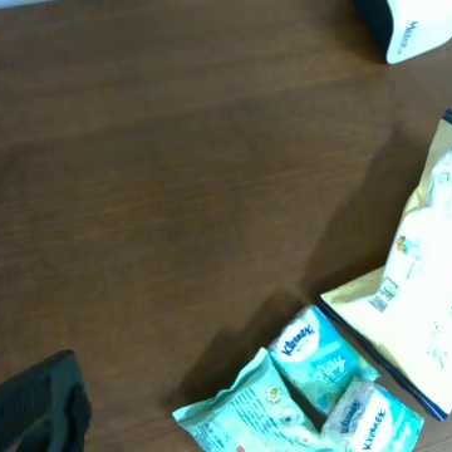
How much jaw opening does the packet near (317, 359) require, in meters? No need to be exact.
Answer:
Probably around 0.06 m.
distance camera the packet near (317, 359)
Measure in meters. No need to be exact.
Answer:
The packet near (317, 359) sits about 0.30 m away.
